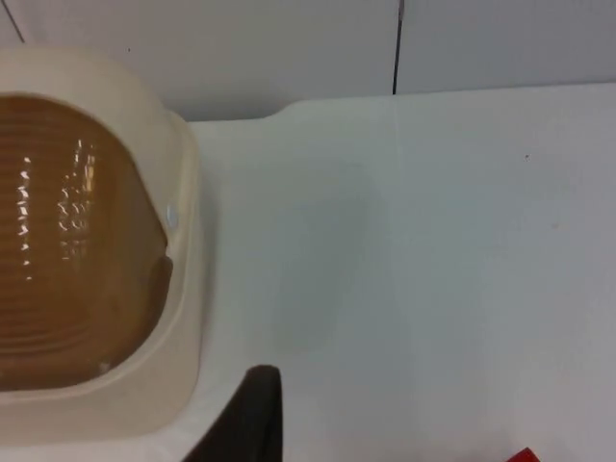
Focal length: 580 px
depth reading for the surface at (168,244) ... 40.3 centimeters
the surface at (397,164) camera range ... 62.9 centimeters
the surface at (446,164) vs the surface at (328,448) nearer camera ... The surface at (328,448)
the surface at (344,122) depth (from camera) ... 67.4 centimeters
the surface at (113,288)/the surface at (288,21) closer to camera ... The surface at (113,288)
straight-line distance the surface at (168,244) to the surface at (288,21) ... 31.3 centimeters
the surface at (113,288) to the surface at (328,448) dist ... 21.1 centimeters
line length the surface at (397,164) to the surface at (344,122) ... 8.8 centimeters
